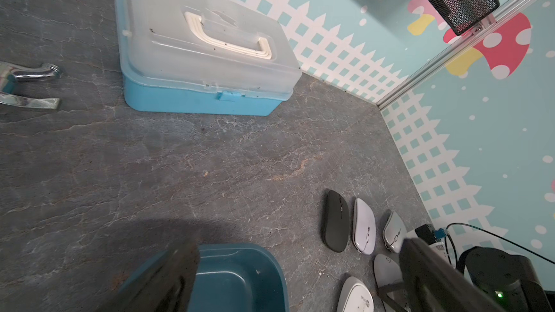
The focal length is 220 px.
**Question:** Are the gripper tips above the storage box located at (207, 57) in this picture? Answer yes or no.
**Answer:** No.

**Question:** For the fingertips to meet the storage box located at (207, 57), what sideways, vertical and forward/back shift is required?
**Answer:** 11.3 centimeters to the left, 4.2 centimeters up and 22.7 centimeters forward in the hand's frame.

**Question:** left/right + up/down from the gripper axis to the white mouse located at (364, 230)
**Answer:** To center the white mouse located at (364, 230) on the tool axis, the gripper moves 14.1 centimeters to the right and 28.1 centimeters down.

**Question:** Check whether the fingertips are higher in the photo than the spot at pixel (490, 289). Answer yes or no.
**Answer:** Yes.

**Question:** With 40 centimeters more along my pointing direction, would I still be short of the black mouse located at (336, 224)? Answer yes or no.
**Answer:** No

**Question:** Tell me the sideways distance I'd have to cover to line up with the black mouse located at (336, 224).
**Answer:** For the black mouse located at (336, 224): 7.7 centimeters to the right.

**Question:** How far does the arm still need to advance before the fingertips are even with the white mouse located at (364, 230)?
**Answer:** 24.7 centimeters.

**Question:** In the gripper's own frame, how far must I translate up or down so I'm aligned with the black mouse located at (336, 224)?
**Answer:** The up/down move of the end effector in its own frame that lines it up with the black mouse located at (336, 224) is 24.0 centimeters down.

